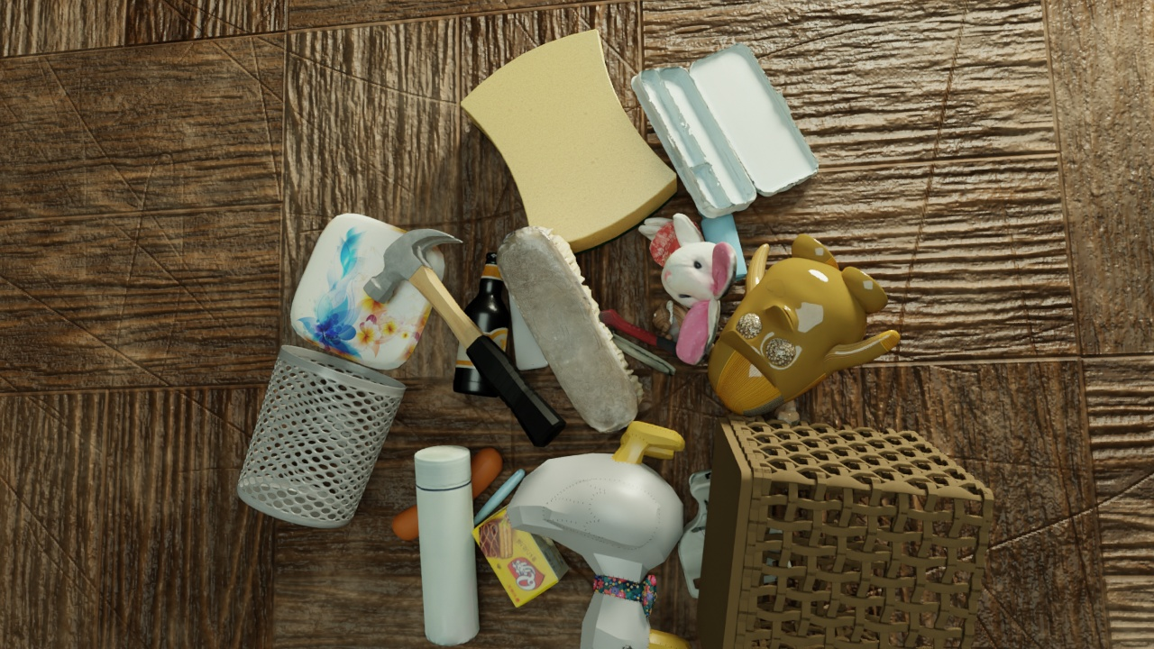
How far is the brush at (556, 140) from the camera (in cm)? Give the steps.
Opposite edges: (522, 54), (620, 234)
True size across the view: about 26.2 cm
Apparent size = sqrt((620 - 522)^2 + (234 - 54)^2) = 205 px
Focal length: about 830 px
Distance from the camera = focal length * true size / apparent size = 830 * 26.2 / 205 = 106.1 cm
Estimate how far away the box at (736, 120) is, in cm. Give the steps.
Opposite edges: (664, 67), (741, 211)
True size across the view: about 20.2 cm
Apparent size = sqrt((741 - 664)^2 + (211 - 67)^2) = 163 px
Distance from the camera = focal length * true size / apparent size = 830 * 20.2 / 163 = 102.9 cm
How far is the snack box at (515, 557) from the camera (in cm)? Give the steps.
Opposite edges: (496, 511), (544, 591)
True size across the view: about 11.3 cm
Apparent size = sqrt((544 - 496)^2 + (591 - 511)^2) = 93 px
Distance from the camera = focal length * true size / apparent size = 830 * 11.3 / 93 = 100.8 cm
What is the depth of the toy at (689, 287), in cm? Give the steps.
Opposite edges: (655, 217), (699, 362)
True size across the view: about 18.0 cm
Apparent size = sqrt((699 - 655)^2 + (362 - 217)^2) = 152 px
Distance from the camera = focal length * true size / apparent size = 830 * 18.0 / 152 = 98.3 cm
